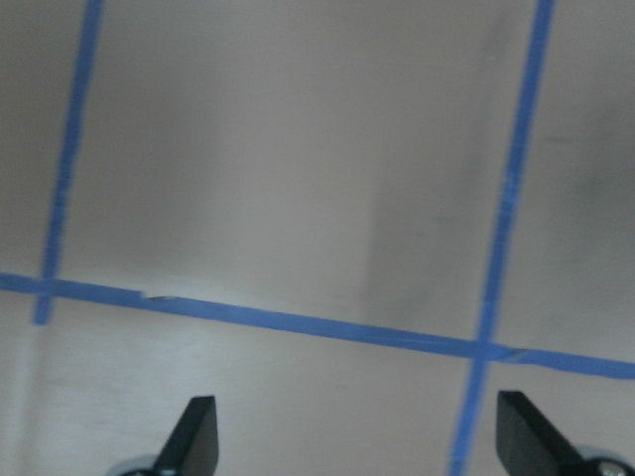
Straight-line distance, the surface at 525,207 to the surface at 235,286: 165 mm.
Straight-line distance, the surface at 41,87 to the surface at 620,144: 321 mm.
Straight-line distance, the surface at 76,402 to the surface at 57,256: 83 mm.
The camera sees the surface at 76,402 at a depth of 259 mm.
